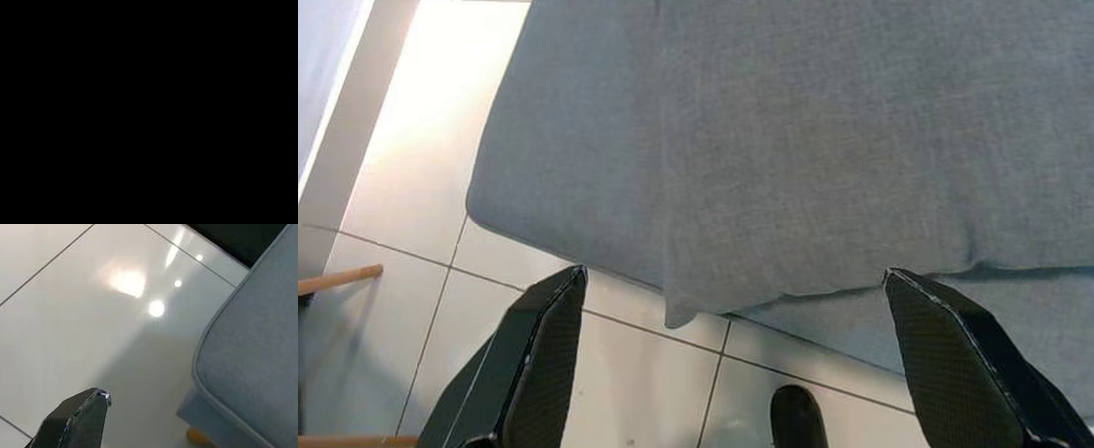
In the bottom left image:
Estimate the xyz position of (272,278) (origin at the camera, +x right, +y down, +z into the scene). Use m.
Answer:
(0.169, -0.080, 0.550)

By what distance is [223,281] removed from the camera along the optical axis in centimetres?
104.2

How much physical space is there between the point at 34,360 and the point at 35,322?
8.4 centimetres

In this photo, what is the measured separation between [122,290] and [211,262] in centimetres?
26.0

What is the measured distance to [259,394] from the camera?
1.534 feet

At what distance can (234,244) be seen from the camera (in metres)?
1.079

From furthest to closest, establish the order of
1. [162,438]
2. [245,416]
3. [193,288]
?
[193,288] > [162,438] > [245,416]

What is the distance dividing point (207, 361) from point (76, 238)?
615 mm

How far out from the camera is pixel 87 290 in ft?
3.065

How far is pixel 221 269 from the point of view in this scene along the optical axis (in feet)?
3.476

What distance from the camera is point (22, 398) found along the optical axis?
0.788m

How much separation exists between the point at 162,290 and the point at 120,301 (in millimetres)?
108

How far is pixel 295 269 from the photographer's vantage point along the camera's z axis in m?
0.563

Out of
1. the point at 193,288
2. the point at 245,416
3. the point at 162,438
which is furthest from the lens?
the point at 193,288

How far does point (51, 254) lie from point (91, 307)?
159mm

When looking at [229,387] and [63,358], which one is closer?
[229,387]

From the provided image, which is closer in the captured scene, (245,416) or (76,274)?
(245,416)

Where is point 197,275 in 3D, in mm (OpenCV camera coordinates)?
(120, -152, 1029)

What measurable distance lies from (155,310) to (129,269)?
4.86 inches

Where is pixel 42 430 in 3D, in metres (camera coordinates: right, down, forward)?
(-0.022, 0.020, 0.086)

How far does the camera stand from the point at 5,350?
0.829m

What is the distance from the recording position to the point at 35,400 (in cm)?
79.0

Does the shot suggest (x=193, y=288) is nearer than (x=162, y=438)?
No
